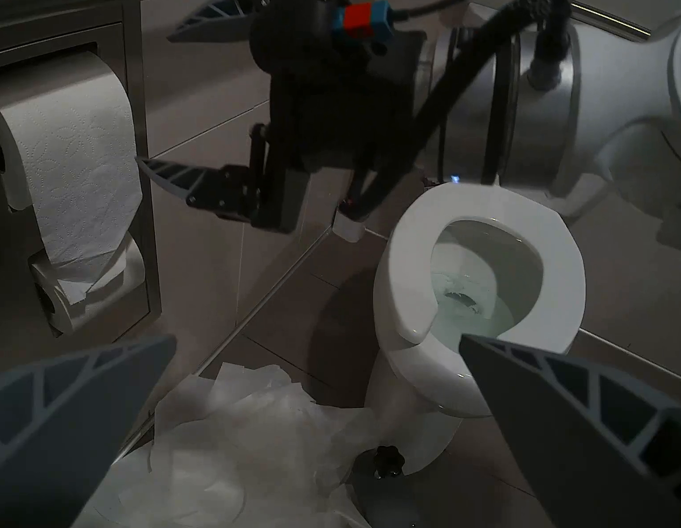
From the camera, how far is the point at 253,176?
8.55 inches

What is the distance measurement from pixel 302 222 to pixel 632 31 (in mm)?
910

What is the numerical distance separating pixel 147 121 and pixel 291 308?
2.524ft

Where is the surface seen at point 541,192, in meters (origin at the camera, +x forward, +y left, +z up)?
(0.196, -0.093, 0.032)

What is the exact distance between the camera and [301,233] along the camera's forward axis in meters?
1.224

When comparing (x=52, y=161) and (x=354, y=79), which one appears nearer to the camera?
(x=354, y=79)

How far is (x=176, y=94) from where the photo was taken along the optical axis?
0.519 m

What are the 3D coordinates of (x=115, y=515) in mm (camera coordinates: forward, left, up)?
(682, 379, -436)

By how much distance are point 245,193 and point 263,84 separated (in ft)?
1.807

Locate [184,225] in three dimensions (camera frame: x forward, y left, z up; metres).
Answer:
(0.675, 0.249, 0.058)

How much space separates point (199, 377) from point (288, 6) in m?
0.942

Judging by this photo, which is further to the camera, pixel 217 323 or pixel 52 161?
pixel 217 323

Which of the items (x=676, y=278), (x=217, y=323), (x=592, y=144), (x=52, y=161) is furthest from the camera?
(x=676, y=278)

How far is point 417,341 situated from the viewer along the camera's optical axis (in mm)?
622

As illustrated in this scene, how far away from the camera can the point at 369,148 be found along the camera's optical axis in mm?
200

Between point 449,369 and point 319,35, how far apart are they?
0.542 metres

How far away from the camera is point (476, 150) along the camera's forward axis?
18.2 cm

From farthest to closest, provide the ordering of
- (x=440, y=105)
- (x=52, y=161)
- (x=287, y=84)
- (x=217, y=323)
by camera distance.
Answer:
(x=217, y=323) → (x=52, y=161) → (x=287, y=84) → (x=440, y=105)

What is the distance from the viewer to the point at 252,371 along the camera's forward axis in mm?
1000

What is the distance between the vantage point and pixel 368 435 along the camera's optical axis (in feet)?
2.806

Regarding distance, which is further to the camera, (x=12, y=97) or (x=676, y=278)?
(x=676, y=278)

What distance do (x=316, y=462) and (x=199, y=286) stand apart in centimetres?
40.4

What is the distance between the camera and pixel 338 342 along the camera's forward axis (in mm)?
1138
